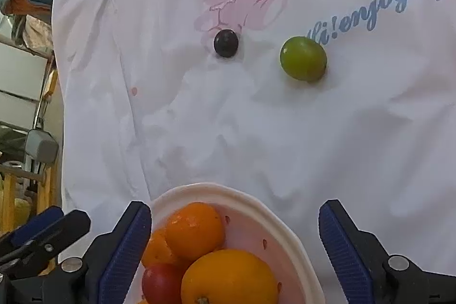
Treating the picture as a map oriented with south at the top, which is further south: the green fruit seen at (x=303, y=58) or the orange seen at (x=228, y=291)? the green fruit
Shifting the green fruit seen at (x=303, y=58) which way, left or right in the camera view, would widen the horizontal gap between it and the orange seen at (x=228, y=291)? right
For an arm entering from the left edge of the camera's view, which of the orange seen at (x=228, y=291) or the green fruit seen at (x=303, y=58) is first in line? the orange
